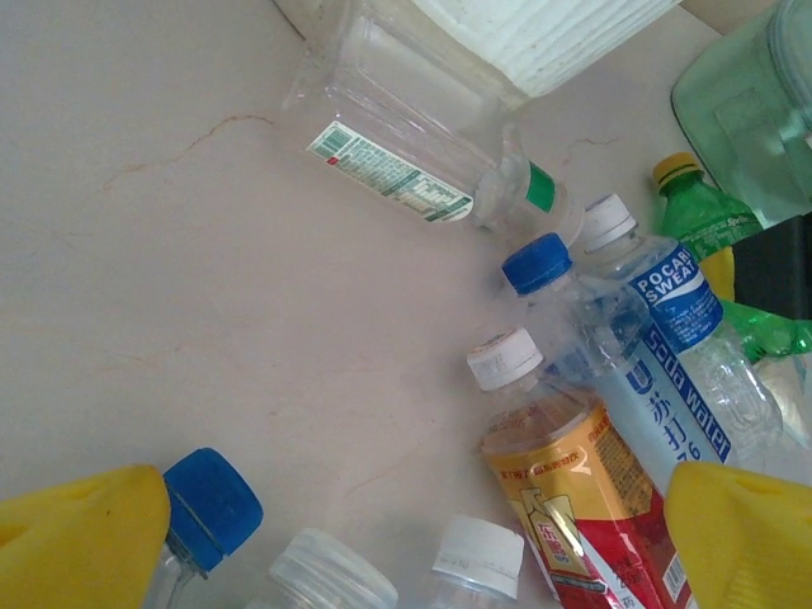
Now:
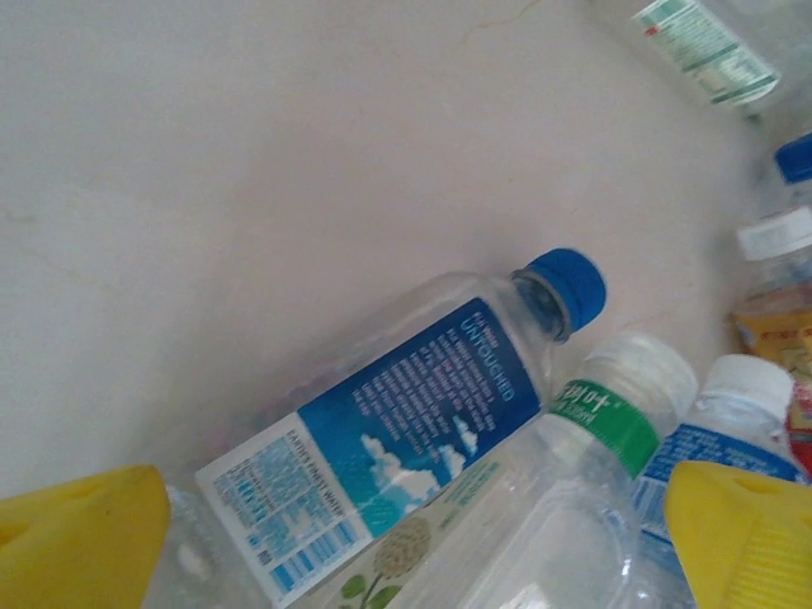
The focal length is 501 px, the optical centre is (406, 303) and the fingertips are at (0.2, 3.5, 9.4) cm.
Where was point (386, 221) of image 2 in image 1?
out of view
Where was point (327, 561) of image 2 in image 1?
out of view
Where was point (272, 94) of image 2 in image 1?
out of view
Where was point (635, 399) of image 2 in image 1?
out of view
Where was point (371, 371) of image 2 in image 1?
out of view
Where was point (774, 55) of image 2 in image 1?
[459, 179]
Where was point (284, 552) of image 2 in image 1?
out of view
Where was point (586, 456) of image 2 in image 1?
out of view
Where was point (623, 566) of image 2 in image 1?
out of view
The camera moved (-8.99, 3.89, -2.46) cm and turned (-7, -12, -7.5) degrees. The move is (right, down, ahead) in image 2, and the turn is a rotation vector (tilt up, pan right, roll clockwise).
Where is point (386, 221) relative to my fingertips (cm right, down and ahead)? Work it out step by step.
In image 1: out of view, so can't triangulate
Estimated depth ≈ 19.5 cm
Right of the camera = (x − centre x) × depth / focal length = (386 − 406) × 19.5 / 501 = -0.8 cm
Down from the camera = (y − centre y) × depth / focal length = (221 − 303) × 19.5 / 501 = -3.2 cm
From the fingertips = (right, down, depth) − fingertips = (-0.8, -3.2, 19.5) − (0.2, 3.5, 9.4) = (-1.0, -6.7, 10.1) cm
Between the fingers? no
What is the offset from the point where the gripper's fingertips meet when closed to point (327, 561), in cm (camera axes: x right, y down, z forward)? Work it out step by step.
In image 1: out of view, so can't triangulate
Estimated depth ≈ 12.3 cm
Right of the camera = (x − centre x) × depth / focal length = (327 − 406) × 12.3 / 501 = -1.9 cm
Down from the camera = (y − centre y) × depth / focal length = (561 − 303) × 12.3 / 501 = 6.3 cm
From the fingertips = (right, down, depth) − fingertips = (-1.9, 6.3, 12.3) − (0.2, 3.5, 9.4) = (-2.1, 2.8, 2.9) cm
Between the fingers? no
